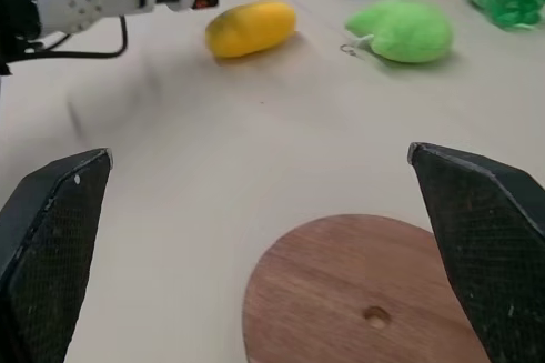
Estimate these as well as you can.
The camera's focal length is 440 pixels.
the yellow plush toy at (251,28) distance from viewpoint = 478 mm
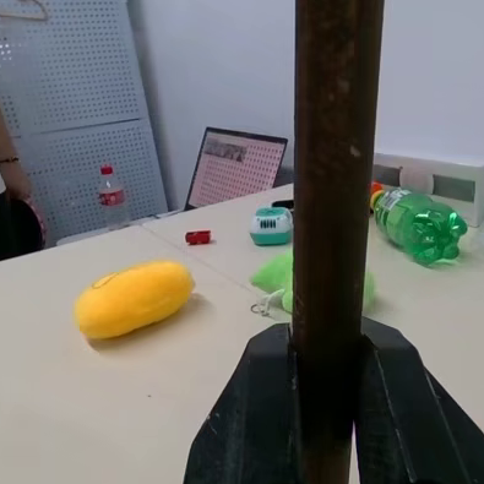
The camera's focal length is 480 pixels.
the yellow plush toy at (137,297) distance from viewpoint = 413 mm
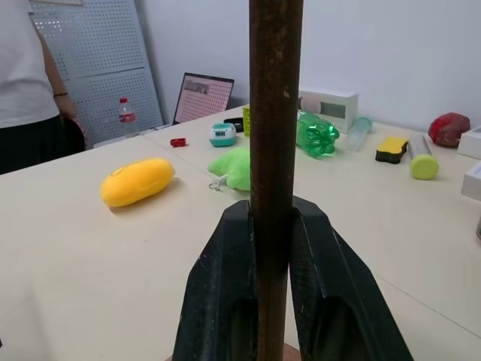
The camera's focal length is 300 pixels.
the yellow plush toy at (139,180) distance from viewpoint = 414 mm
